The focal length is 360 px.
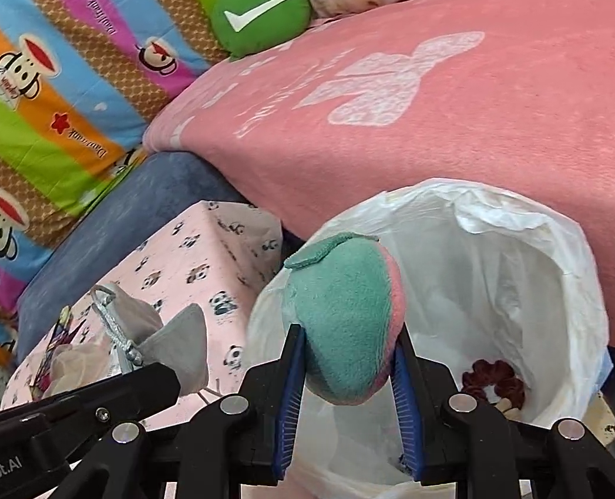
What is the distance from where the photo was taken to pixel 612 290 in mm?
215

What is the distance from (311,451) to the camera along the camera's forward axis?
207 mm

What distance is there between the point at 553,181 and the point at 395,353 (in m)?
0.205

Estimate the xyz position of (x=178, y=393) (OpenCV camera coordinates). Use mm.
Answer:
(-54, 58, 135)

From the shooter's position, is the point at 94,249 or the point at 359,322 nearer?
the point at 359,322

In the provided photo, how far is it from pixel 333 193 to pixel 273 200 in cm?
20.8

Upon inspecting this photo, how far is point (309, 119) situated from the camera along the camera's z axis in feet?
1.495

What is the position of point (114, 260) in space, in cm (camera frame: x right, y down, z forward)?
(-45.0, 2.7, 76.4)

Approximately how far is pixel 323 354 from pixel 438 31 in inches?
23.80

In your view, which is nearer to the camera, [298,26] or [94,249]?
[94,249]

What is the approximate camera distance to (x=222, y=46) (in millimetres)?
1182

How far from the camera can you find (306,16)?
1.089 metres

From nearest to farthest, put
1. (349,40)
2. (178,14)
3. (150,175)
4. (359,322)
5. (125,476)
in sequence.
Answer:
(125,476) → (359,322) → (349,40) → (150,175) → (178,14)

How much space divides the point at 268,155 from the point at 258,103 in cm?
20.0

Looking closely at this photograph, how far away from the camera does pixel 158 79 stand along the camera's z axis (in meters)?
1.065

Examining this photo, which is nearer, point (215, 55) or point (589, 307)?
point (589, 307)

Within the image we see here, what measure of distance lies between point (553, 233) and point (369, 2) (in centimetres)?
107.0

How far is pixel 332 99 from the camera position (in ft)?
1.532

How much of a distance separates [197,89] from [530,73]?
1.041 meters

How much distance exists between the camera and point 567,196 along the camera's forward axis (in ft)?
0.683

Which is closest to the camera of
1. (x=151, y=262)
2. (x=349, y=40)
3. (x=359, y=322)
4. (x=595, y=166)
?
(x=359, y=322)

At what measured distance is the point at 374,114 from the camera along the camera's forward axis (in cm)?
38.6

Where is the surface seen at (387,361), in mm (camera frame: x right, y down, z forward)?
(23, 33, 102)
